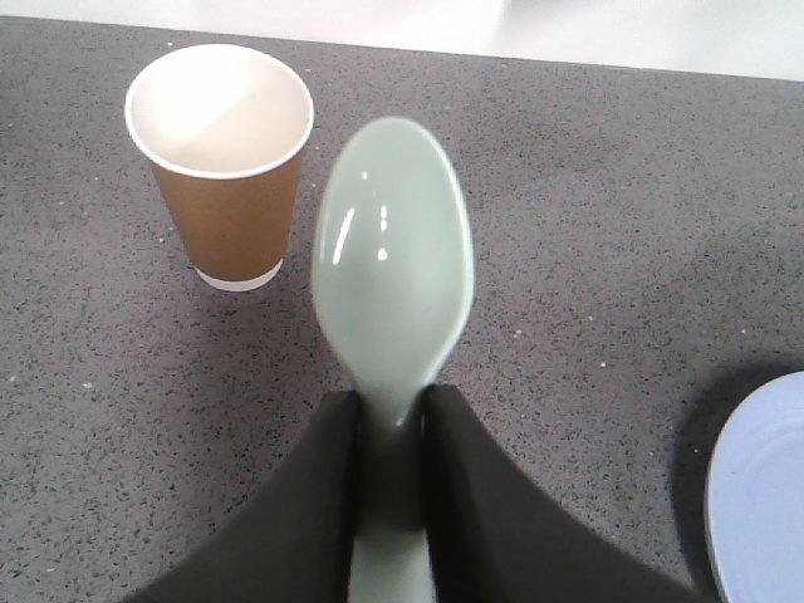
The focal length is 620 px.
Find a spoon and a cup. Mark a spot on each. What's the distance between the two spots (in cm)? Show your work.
Spoon: pixel (392, 248), depth ≈ 12.4 cm
Cup: pixel (219, 113), depth ≈ 34.3 cm
Difference in the image plane ≈ 12.4 cm
Depth difference = 34.3 - 12.4 = 21.9 cm
Straight-line distance = √(difference in the image plane² + depth difference²) = √(12.4² + 21.9²) = 25.2 cm
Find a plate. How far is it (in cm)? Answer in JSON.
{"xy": [755, 480], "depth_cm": 36.6}
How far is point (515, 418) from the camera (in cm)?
38.0
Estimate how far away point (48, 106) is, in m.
0.459
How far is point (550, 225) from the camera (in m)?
0.464
